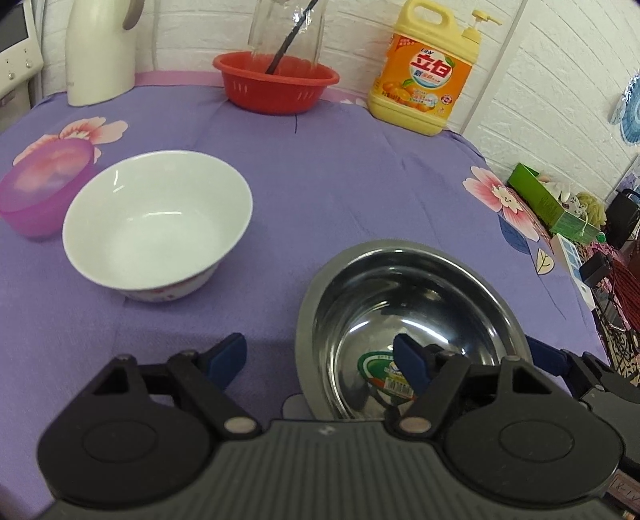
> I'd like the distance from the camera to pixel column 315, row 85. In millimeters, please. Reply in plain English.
Pixel column 315, row 85 appears at a camera distance of 324 mm.
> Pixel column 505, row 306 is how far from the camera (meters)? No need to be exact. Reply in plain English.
The depth of pixel column 505, row 306 is 0.17 m.
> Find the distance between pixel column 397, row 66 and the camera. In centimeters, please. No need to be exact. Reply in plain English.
Pixel column 397, row 66 appears at a camera distance of 38 cm.
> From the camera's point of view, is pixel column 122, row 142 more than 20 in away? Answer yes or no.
No
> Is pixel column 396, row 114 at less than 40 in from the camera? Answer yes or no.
Yes
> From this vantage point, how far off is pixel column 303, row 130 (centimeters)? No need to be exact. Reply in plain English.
The estimated depth of pixel column 303, row 130 from the camera is 35 cm.
